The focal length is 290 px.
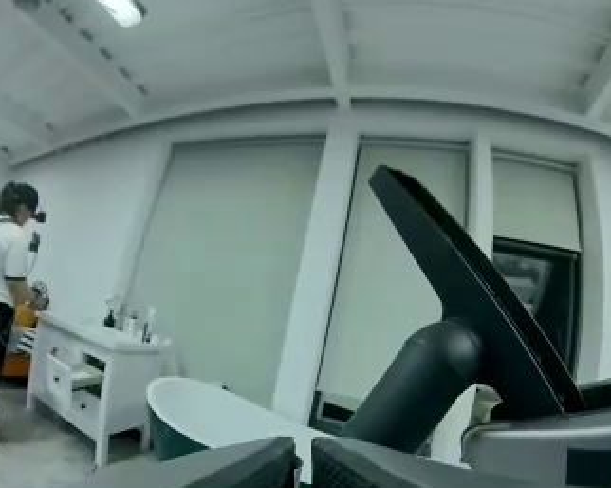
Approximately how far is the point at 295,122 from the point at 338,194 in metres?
0.744

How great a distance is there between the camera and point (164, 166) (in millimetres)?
2564

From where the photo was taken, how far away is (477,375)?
0.373ft

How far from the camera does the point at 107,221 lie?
2371 millimetres

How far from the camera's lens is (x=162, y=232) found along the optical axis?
2.323 m

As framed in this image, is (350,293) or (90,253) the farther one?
(90,253)

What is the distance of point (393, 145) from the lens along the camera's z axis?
2.096 metres

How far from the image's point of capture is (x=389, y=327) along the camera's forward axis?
1657 mm

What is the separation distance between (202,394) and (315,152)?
187.1 centimetres

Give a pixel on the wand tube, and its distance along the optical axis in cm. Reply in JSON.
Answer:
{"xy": [427, 382], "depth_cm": 11.1}

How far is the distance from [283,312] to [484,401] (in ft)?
4.673

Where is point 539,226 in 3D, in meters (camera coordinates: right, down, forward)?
(1.577, -0.173, 1.662)

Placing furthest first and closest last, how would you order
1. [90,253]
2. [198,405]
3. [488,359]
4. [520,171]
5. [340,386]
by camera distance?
[90,253]
[520,171]
[340,386]
[198,405]
[488,359]

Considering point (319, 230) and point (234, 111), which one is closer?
point (319, 230)

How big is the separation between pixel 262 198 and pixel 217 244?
19.23 inches

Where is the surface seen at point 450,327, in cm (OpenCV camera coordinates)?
(6.9, 3.8, 12.3)

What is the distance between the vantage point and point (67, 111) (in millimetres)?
2616

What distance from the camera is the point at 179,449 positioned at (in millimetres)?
833
